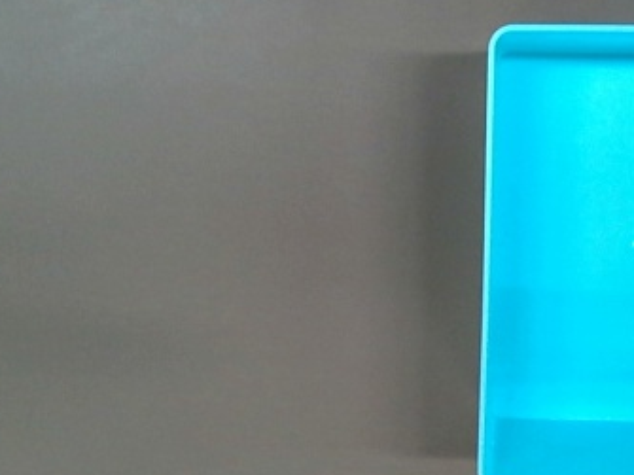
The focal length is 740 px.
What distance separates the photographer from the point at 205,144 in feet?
1.972

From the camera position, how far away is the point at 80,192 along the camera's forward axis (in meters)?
0.629

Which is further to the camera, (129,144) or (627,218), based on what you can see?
(129,144)

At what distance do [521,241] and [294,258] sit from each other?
0.602ft

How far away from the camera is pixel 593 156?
54.2cm

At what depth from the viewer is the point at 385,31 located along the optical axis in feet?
1.824

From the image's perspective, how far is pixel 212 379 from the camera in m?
0.640

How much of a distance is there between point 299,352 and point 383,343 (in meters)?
0.071

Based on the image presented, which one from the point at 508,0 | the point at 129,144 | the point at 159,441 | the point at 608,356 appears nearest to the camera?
the point at 508,0

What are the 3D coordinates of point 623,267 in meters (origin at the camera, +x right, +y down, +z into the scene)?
(0.243, 0.024, 0.553)

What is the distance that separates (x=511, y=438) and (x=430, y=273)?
5.75 inches

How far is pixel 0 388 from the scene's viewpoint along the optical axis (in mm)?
680

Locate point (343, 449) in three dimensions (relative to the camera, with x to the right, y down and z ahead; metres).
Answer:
(0.024, 0.182, 0.631)

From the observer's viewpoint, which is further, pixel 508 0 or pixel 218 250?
pixel 218 250

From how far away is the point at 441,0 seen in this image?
0.543 meters

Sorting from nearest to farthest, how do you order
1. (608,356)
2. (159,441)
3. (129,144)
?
(608,356) < (129,144) < (159,441)

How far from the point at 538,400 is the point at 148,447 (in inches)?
13.40

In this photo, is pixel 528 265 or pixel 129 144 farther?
pixel 129 144

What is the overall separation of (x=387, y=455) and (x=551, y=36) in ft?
1.210

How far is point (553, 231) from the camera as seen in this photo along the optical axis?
0.559 m

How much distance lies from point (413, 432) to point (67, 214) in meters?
0.338

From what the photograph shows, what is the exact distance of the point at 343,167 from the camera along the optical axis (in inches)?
22.94

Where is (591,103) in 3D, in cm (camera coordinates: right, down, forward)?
(20.8, -10.3, 53.5)
